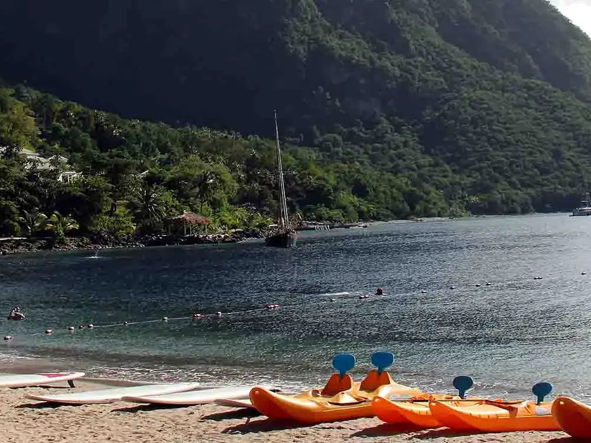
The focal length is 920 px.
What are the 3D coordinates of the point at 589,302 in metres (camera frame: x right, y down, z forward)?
(13.96, 3.88, 45.23)

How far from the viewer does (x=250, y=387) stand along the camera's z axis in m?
22.1

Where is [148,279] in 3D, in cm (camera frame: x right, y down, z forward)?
(-975, 387, 6054)

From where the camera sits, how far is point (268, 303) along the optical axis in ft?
151

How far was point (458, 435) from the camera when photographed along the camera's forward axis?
16.5 meters

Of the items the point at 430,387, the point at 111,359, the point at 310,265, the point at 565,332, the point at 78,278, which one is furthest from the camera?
the point at 310,265

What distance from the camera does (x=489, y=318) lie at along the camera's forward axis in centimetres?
3965

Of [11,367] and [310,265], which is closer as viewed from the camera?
[11,367]

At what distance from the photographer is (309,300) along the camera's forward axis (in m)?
47.2

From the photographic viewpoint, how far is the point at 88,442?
50.8 feet

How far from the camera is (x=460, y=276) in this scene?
61268mm

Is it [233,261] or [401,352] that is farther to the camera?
[233,261]

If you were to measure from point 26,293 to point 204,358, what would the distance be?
25.3 m

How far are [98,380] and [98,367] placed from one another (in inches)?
117

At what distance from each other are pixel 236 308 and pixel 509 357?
56.8ft

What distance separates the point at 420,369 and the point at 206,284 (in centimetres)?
3142

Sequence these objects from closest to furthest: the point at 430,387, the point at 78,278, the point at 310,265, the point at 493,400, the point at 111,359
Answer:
the point at 493,400 < the point at 430,387 < the point at 111,359 < the point at 78,278 < the point at 310,265

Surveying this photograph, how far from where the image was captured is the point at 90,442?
15.5 m

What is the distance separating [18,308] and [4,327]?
621 centimetres

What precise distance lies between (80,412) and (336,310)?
25.6 metres

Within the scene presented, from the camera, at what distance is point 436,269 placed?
67.2 m

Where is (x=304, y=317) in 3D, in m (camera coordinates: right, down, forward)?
(0.36, 4.18, 40.24)

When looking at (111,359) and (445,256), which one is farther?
(445,256)
